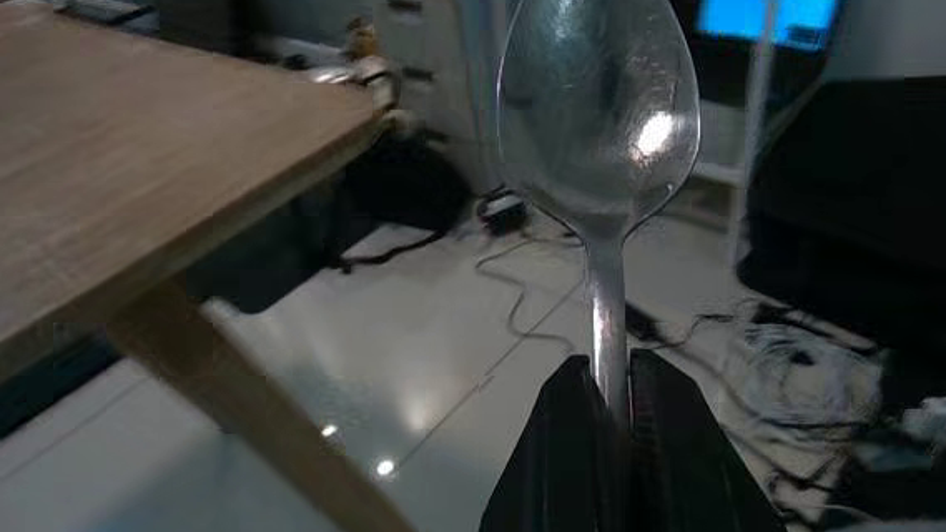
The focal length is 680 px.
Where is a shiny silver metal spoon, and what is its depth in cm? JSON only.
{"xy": [597, 97], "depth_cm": 12.7}
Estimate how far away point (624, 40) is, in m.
0.129
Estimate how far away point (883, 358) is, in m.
1.050
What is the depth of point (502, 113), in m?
0.134
